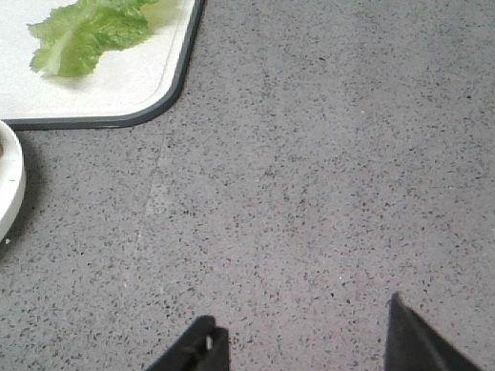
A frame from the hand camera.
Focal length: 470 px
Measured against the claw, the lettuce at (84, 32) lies left.
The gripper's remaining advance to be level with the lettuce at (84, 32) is 34.6 centimeters.
